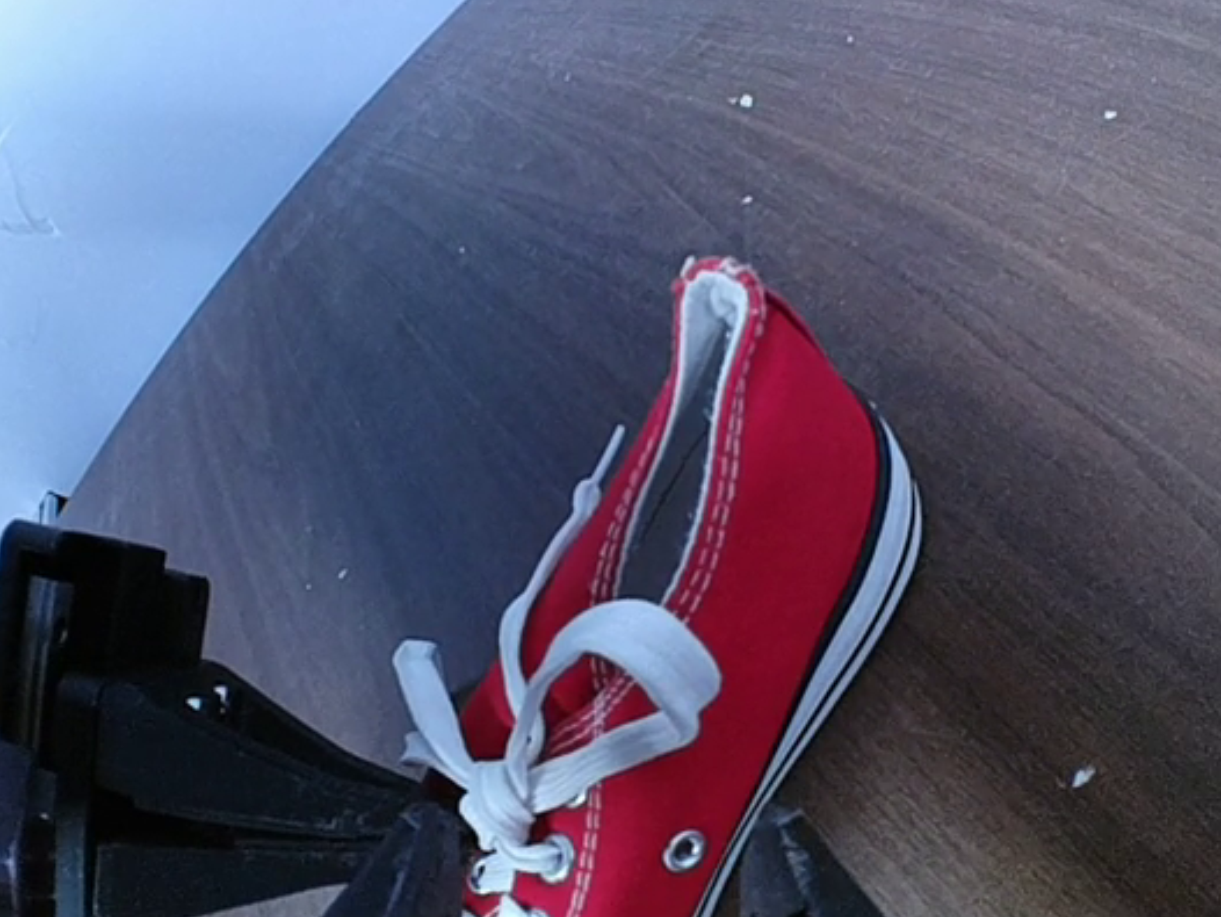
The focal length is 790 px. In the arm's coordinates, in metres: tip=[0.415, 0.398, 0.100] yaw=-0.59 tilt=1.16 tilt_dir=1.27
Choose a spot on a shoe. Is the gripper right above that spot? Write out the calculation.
Shoe: pixel (704, 607)
Spot straight below the gripper: (808, 865)
Error right in the picture: about 0.007 m, after correcting for the viewing angle (in raw pixels, the point is left of the landing spot)
Error up in the picture: about 0.041 m
Picture right, in the arm's axes = (cos(yaw), sin(yaw)) = (cos(-0.59), sin(-0.59)) = (0.831, -0.556)
Picture up, in the arm's axes = (-sin(yaw), cos(yaw)) = (0.556, 0.831)
Move = error right * picture right + error up * picture up = 0.007 * (0.831, -0.556) + 0.041 * (0.556, 0.831) = (0.029, 0.030) m
New position = tip + move = (0.415, 0.398) + (0.029, 0.030) = (0.444, 0.428) m
Length of the move = sqrt(0.029^2 + 0.030^2) = 0.042 m
Lined up (within 0.02 m)? 0.042 >= 0.02, so no
